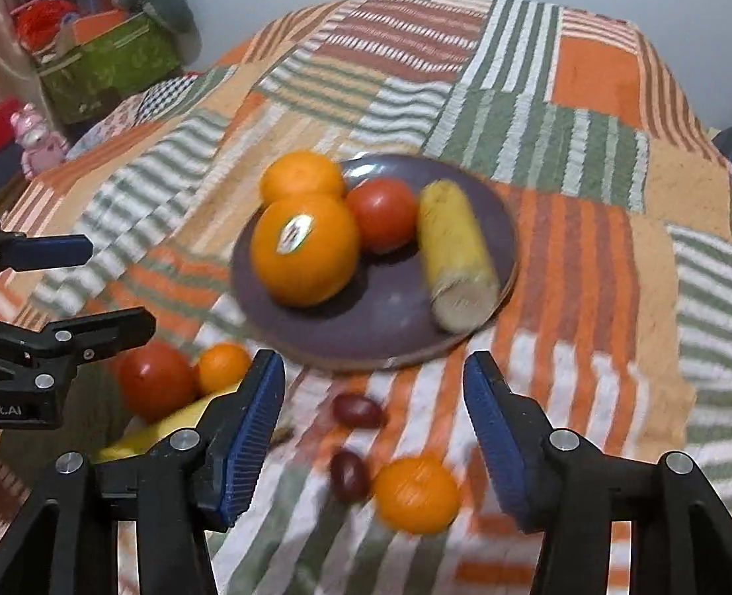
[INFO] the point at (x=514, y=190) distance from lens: 0.32 m
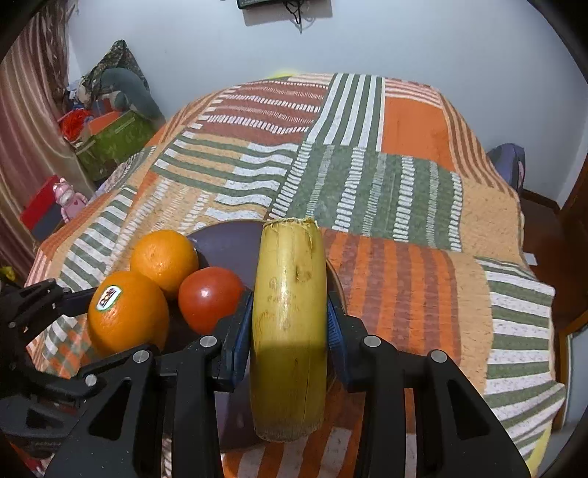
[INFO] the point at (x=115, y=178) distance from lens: 0.74 m
